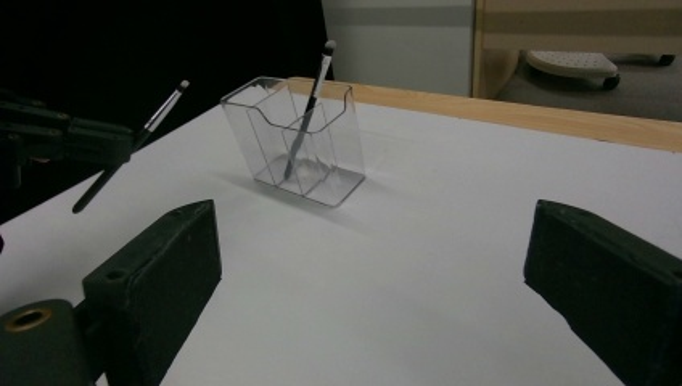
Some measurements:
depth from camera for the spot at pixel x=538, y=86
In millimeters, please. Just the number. 1708
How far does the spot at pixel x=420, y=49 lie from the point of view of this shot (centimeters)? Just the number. 147.6
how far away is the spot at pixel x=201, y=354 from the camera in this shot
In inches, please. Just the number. 9.7
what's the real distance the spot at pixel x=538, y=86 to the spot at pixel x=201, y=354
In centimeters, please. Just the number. 192.0
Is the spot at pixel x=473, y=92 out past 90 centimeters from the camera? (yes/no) Yes
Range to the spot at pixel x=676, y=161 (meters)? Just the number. 0.309
